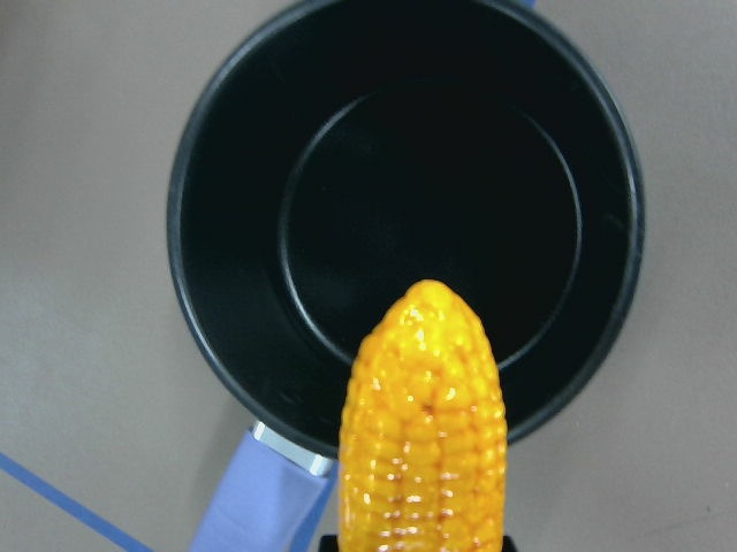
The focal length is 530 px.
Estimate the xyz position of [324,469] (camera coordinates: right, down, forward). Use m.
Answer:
(-0.017, 0.077, 0.208)

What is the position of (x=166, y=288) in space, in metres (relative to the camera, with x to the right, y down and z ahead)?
(-0.119, 0.008, 0.312)

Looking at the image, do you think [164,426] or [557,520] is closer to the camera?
[557,520]

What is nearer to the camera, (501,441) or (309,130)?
(501,441)

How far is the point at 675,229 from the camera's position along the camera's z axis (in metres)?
0.24

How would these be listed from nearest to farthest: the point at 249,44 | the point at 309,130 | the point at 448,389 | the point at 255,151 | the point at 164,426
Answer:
1. the point at 448,389
2. the point at 249,44
3. the point at 255,151
4. the point at 309,130
5. the point at 164,426

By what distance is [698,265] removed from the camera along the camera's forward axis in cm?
23.7

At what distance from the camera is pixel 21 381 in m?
0.35

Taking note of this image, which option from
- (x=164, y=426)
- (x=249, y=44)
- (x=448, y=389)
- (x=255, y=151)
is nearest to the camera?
(x=448, y=389)

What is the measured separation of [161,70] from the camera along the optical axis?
1.004 feet

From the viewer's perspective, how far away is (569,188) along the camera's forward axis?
0.802 feet

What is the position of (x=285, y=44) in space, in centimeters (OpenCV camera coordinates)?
(-3.2, -8.8, 20.4)

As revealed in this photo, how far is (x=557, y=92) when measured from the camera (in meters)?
0.20

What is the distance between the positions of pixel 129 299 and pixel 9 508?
0.581 ft

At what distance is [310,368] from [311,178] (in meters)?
0.10

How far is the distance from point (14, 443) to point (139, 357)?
120mm

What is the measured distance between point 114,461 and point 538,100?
316 millimetres

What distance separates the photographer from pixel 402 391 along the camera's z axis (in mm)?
124

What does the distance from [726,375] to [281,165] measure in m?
0.23

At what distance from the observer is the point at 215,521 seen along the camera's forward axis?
208 mm

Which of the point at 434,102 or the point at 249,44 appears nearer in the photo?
the point at 249,44

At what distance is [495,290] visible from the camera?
0.26 metres

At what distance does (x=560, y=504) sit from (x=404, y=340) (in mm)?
183
